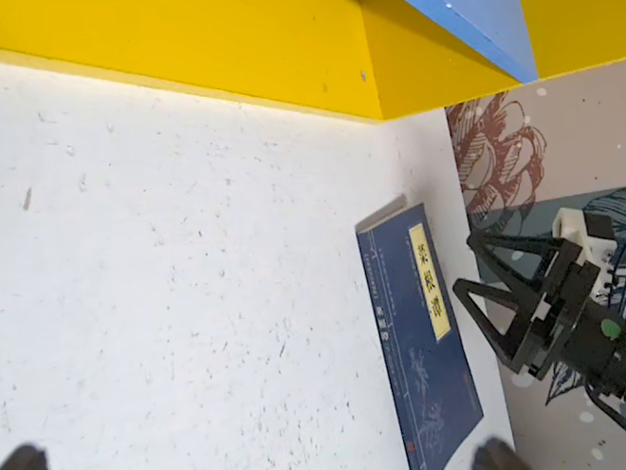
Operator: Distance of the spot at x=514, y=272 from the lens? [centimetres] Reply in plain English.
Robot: Its depth is about 58.1 centimeters.
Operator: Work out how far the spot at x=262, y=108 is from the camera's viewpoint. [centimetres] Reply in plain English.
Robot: I'd estimate 40.5 centimeters.
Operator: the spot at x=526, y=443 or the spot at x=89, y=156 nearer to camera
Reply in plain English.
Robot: It looks like the spot at x=89, y=156 is nearer.
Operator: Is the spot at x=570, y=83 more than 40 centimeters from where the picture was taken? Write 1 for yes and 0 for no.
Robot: 1
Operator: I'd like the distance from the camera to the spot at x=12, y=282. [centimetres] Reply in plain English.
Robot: Its depth is about 22.6 centimeters.
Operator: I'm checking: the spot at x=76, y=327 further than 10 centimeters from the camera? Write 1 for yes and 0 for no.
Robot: 1
